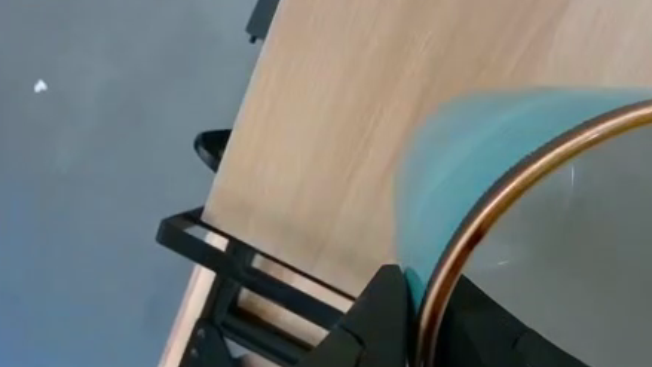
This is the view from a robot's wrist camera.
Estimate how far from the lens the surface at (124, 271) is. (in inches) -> 59.2 in
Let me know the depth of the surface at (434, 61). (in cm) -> 20.9 cm
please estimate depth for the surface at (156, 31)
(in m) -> 1.379 m
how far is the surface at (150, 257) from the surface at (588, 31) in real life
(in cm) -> 145.4 cm
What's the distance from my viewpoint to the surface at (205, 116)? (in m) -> 1.366 m
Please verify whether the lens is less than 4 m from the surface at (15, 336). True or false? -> true
